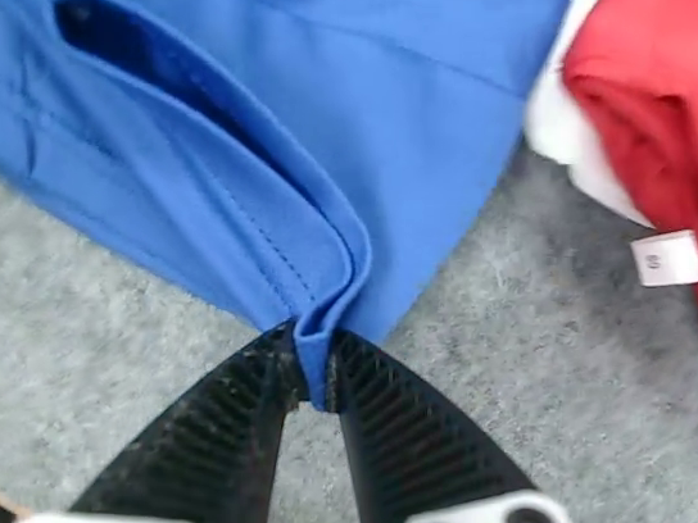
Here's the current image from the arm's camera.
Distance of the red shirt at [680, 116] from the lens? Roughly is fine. 118 mm
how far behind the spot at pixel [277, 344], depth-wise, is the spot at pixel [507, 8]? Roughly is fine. 26 mm
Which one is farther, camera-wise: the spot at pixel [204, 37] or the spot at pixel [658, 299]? the spot at pixel [658, 299]
